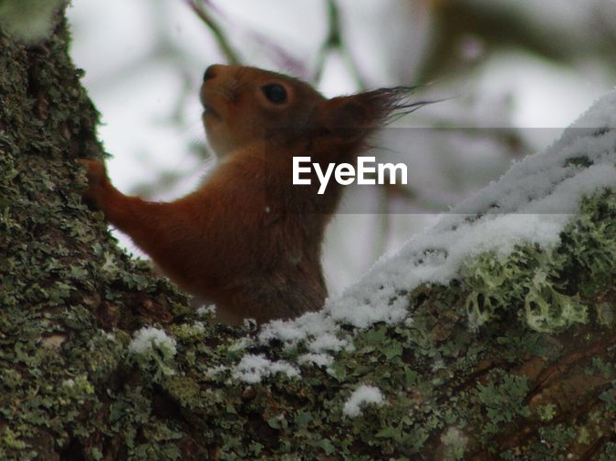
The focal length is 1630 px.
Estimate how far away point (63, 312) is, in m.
0.422
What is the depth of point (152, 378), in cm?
42.2
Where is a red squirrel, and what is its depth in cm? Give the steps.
Location: (252, 194)
Edges: (180, 285), (381, 89)
Apparent size = sqrt((381 - 180)^2 + (285 - 89)^2) = 281 px
Actual size ≈ 10.5 cm
Depth = focal length * actual size / apparent size = 1630 * 10.5 / 281 = 60.9 cm
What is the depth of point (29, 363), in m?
0.411
